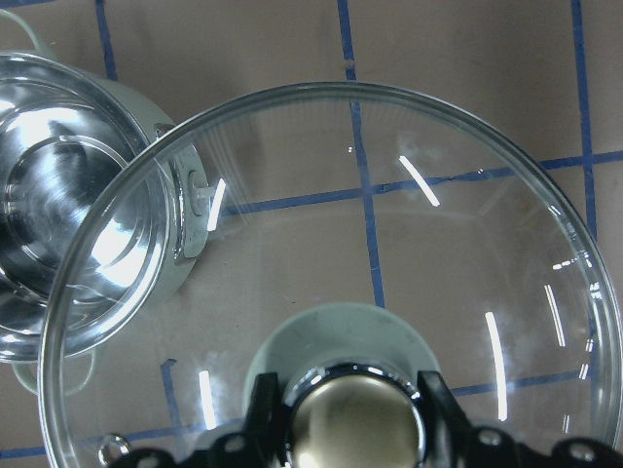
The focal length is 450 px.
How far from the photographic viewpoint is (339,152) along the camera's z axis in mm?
463

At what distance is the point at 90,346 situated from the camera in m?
0.36

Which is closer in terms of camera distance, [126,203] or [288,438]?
[288,438]

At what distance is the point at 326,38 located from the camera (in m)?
0.45

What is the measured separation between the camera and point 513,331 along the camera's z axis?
465mm

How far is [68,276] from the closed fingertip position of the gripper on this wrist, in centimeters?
12.5

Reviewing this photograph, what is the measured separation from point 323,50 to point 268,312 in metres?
0.28

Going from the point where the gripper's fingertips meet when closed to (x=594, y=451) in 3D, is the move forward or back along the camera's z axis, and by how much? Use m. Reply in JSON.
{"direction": "back", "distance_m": 0.059}

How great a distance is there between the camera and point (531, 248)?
436 mm

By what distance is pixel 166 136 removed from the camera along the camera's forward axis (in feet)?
0.64

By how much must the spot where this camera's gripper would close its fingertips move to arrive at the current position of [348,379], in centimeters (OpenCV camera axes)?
(-0.1, -1.4, -1.9)

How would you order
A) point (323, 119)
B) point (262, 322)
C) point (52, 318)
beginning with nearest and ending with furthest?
point (52, 318) → point (323, 119) → point (262, 322)

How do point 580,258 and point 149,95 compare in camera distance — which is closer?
point 580,258

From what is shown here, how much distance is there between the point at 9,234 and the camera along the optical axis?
0.43 m

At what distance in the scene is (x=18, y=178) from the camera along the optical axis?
42.6cm

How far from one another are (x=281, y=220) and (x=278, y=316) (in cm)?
10.4

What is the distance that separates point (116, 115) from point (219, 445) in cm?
29.6

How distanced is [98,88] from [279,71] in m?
0.18

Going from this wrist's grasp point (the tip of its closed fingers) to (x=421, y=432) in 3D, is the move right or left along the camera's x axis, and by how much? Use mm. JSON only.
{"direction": "right", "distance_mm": 21}

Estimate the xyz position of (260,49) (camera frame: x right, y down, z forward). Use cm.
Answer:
(-5.8, -18.3, 45.4)

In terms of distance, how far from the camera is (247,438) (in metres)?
0.11

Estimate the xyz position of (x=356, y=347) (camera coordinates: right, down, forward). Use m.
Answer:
(0.014, 0.042, 0.162)

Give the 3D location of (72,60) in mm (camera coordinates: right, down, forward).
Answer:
(-247, -171, 452)

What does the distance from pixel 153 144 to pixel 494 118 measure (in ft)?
1.25

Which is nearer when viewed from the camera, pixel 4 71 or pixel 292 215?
pixel 4 71

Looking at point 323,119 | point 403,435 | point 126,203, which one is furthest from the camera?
point 323,119

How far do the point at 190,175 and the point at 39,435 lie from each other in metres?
0.37
